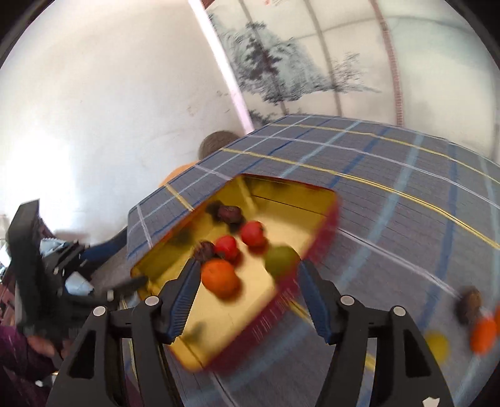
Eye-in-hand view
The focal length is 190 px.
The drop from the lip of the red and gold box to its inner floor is 4.7 centimeters.
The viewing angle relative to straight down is 56°.
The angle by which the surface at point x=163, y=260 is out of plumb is 1°.
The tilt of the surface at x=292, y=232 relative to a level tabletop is 4°.
